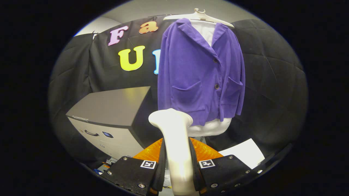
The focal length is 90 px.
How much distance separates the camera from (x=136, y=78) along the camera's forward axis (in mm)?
826

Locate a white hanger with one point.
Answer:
(199, 15)

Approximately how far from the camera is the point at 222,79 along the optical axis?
0.970ft

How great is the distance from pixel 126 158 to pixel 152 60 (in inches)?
35.73

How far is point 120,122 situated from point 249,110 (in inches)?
34.07

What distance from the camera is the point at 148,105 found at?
0.374 m

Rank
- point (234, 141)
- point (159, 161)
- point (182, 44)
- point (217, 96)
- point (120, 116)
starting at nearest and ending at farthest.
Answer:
point (159, 161)
point (120, 116)
point (182, 44)
point (217, 96)
point (234, 141)

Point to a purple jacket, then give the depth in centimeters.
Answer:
(199,73), 30.4 centimeters

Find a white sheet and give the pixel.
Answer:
(244,154)

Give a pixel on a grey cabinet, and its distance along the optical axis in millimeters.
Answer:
(108, 108), 260 millimeters

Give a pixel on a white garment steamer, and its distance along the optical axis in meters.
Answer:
(174,141), 0.113 meters

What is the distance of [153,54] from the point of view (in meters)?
0.746

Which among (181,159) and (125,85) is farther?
(125,85)

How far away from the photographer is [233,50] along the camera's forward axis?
0.788 feet

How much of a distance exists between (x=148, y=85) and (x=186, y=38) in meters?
0.724

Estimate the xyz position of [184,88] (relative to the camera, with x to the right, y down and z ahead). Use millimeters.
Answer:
(28, -57, 327)

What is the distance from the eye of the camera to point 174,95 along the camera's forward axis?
1.091 ft

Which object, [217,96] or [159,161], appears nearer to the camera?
[159,161]

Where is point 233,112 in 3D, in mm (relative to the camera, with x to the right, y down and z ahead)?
(268, 60, 363)

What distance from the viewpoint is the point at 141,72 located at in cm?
81.2

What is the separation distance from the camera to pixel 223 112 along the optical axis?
34.2 cm

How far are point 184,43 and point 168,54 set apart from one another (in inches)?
3.05
